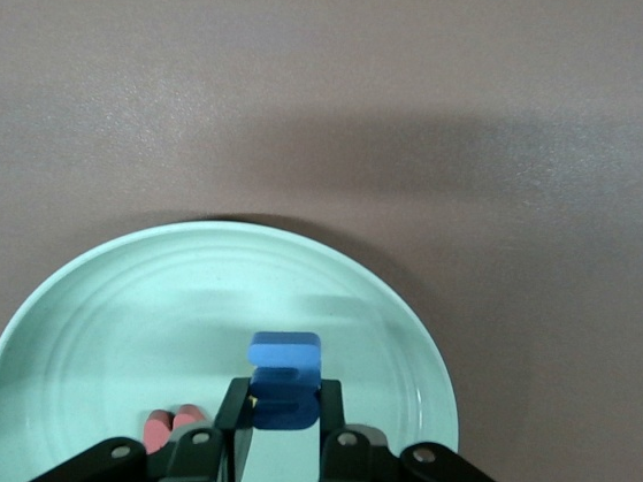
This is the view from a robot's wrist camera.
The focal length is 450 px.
Query: Please tell me the depth of the point at x=236, y=114 as seen from the camera.
Result: About 182 millimetres.
Query: Give me the depth of the green plate at x=92, y=327.
Result: About 192 millimetres.
Query: Can you tell how far the blue E-shaped lowercase letter at x=285, y=373 is from the camera?
Result: About 145 millimetres.
Query: what is distance of the red lowercase letter at x=157, y=433 to the camera
Result: About 199 millimetres.
Query: Length of the straight line joining the red lowercase letter at x=157, y=433 and the green plate at x=92, y=327?
Result: About 56 millimetres.
Query: For this image, is the point at x=392, y=250 less than 150 millimetres away from the camera?
Result: Nope.
Query: In this image, is the point at x=174, y=178 over 400 millimetres away from the camera?
Result: Nope.
Query: Estimate depth: the point at x=454, y=14.
Result: About 177 millimetres.
